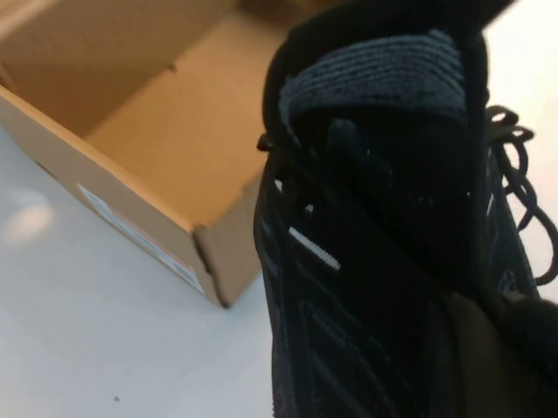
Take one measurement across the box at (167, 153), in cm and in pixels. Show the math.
Real span ≈ 17.9 cm
Edges: (27, 153), (260, 153)
Apparent span = 260 − 27 = 233 px
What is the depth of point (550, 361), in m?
0.081
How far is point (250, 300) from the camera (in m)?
0.383
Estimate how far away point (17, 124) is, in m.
0.354
